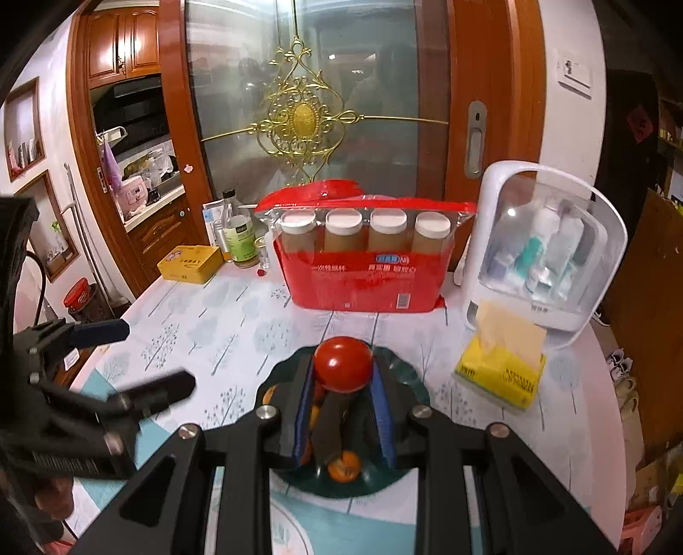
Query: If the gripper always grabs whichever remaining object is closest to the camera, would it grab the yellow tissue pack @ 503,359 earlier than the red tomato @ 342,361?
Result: no
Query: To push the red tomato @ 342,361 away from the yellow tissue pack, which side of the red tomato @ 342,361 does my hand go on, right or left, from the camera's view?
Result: right
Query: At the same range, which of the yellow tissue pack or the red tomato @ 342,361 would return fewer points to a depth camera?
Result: the red tomato
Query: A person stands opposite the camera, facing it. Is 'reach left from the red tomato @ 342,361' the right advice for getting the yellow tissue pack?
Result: yes
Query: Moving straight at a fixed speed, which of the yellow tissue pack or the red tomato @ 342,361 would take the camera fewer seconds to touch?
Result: the red tomato
